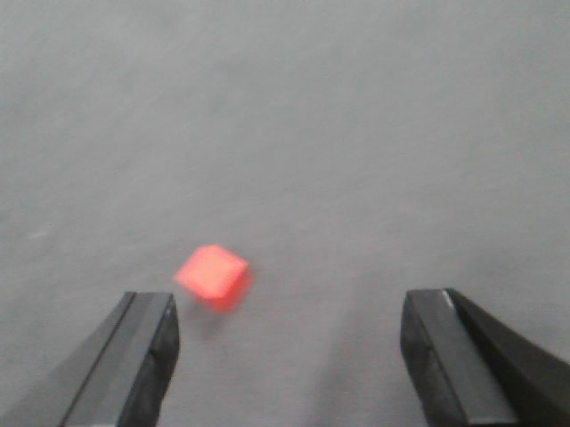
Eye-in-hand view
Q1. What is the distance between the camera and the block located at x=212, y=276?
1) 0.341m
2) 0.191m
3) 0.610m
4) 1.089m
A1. 1

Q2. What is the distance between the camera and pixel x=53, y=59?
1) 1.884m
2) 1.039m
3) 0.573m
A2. 3

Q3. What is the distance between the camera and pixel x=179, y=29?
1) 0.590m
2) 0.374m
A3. 1

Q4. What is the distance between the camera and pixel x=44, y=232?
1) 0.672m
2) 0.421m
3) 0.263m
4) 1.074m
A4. 2

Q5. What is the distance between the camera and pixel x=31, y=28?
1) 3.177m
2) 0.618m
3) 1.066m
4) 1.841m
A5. 2

